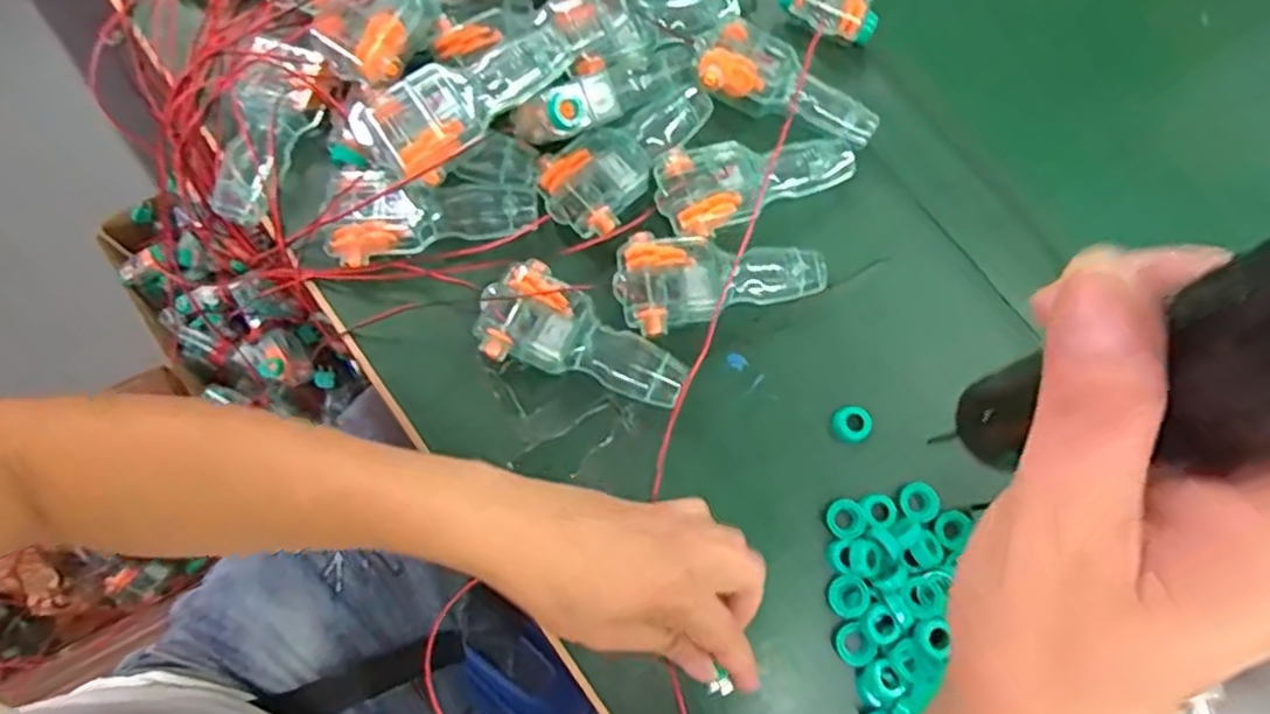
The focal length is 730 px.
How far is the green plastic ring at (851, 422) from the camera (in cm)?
43.9
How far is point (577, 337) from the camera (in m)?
0.41
